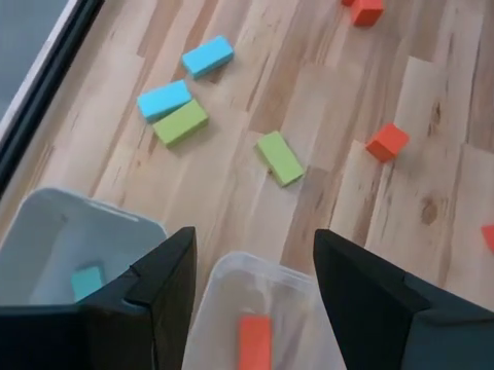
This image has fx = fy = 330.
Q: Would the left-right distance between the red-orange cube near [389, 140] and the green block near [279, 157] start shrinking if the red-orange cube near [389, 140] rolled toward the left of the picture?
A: yes
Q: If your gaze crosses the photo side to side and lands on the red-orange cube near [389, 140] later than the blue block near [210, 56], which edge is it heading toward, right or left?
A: right
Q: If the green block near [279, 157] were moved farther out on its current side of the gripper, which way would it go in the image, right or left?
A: right
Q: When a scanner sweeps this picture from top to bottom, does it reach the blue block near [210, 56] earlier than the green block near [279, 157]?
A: yes
